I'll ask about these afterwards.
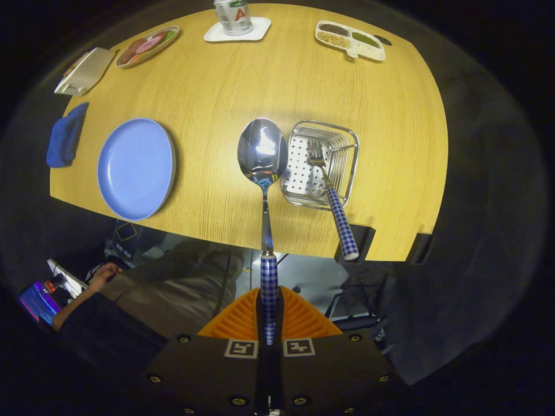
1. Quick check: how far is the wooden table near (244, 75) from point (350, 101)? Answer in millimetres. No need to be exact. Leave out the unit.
193
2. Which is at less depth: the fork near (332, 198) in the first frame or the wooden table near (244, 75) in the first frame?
fork
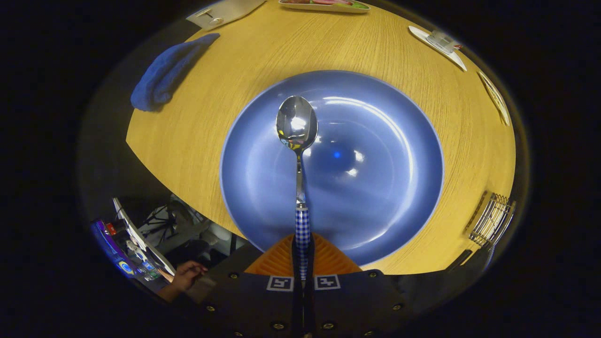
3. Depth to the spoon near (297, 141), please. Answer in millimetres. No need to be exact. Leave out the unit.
127
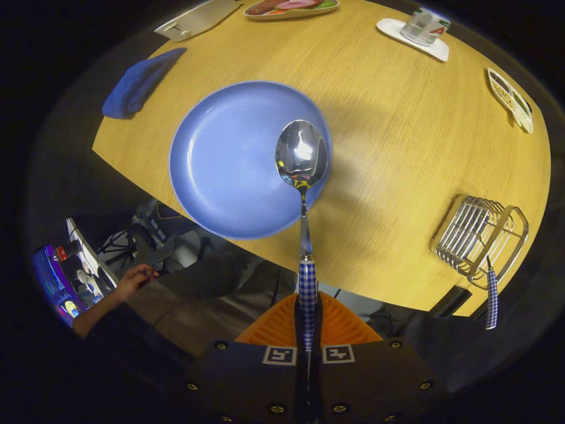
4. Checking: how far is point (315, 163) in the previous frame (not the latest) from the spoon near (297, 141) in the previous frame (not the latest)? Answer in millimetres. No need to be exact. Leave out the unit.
28
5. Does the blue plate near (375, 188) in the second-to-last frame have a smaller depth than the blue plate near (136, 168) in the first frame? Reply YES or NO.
YES
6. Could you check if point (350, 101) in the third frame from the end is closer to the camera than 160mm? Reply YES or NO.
NO
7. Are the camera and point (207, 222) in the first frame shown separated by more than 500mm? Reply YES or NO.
NO
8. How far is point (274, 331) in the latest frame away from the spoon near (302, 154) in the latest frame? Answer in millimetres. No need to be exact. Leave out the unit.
134
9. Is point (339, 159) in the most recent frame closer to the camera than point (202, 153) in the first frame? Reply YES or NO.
YES
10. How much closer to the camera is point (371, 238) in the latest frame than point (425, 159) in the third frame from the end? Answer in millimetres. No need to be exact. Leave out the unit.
63
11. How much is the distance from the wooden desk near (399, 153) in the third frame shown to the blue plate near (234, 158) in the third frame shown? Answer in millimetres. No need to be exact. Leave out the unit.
200
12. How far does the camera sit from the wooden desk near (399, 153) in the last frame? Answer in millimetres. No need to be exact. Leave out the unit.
190
